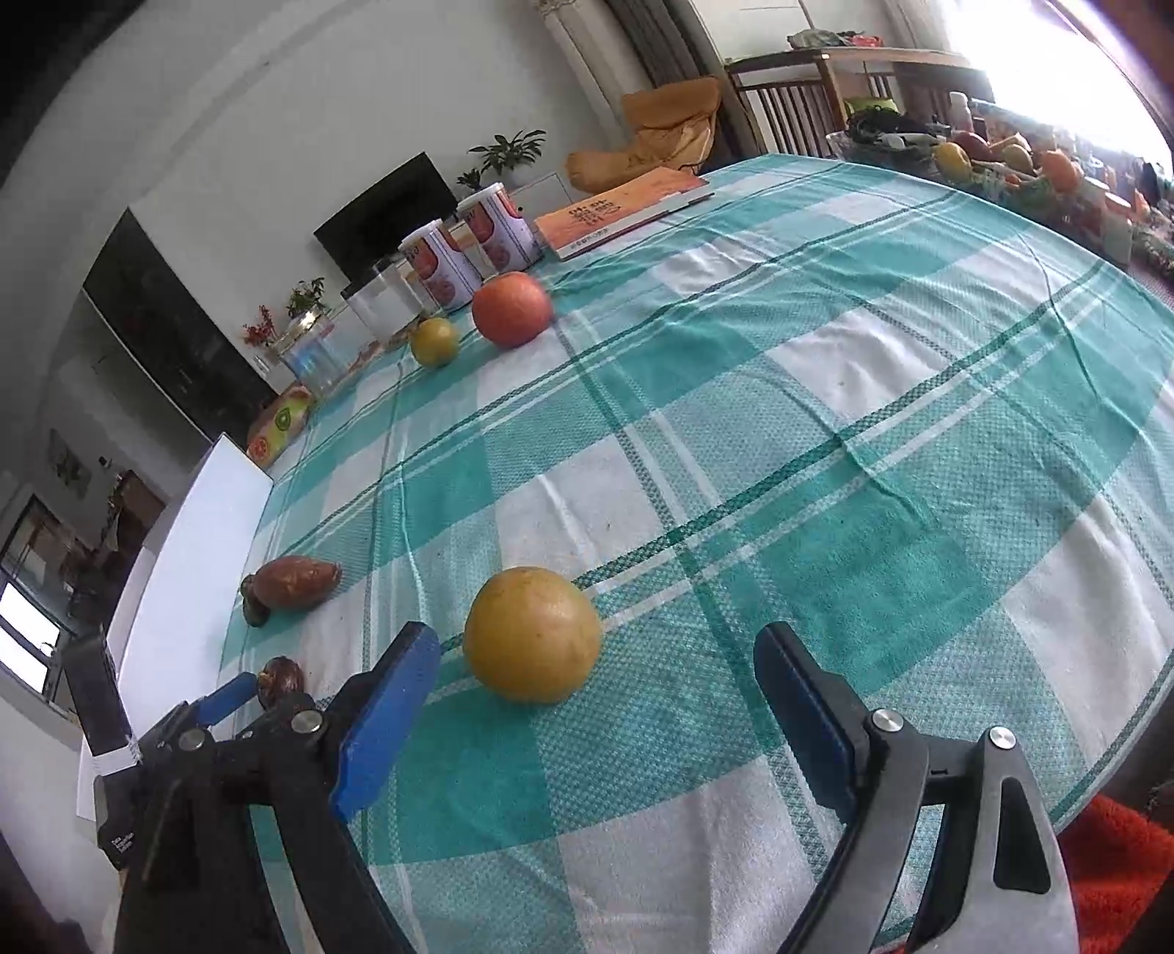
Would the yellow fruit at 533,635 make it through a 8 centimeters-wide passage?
yes
